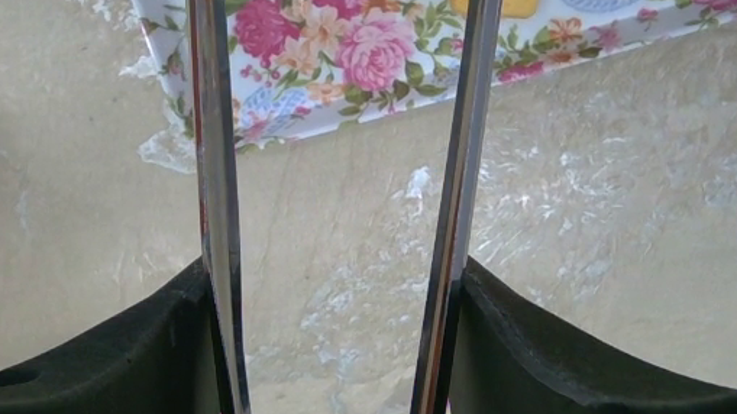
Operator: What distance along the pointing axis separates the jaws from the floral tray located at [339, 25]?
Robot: 14.1 cm.
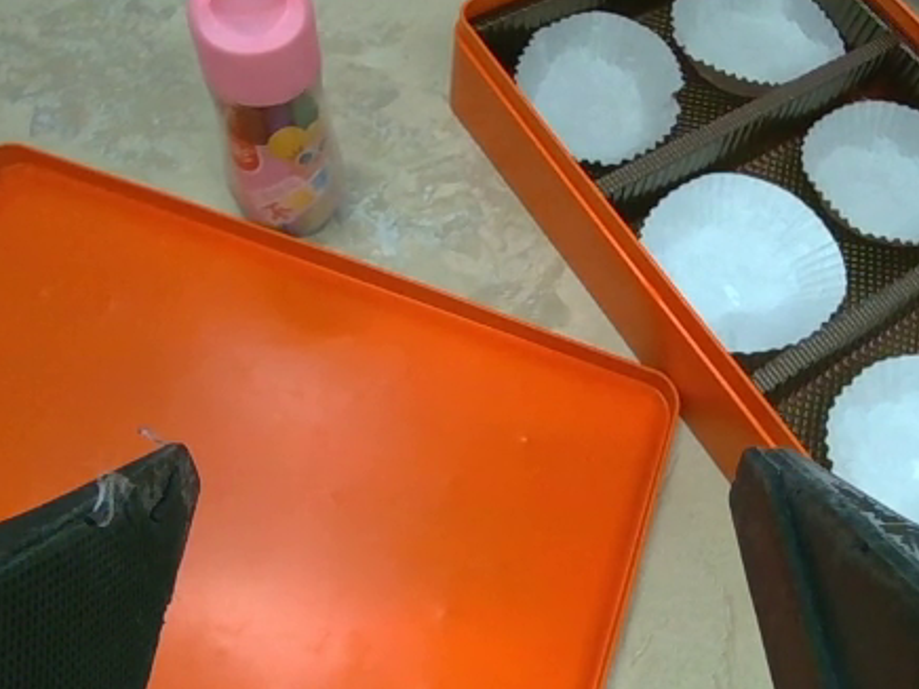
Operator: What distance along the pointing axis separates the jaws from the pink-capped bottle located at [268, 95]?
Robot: 19.0 cm.
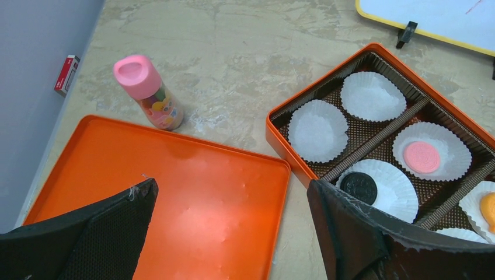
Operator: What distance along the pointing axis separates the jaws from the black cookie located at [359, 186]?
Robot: 8.7 cm.
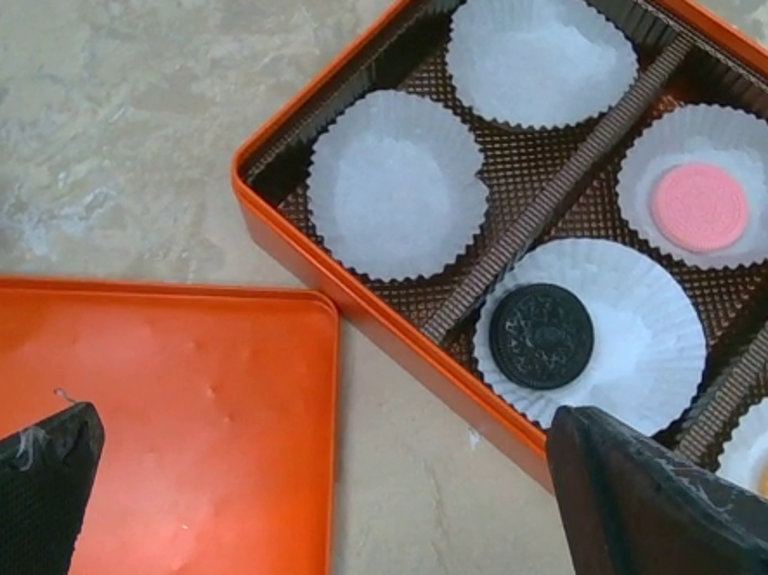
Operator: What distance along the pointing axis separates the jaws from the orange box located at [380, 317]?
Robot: 10.7 cm.
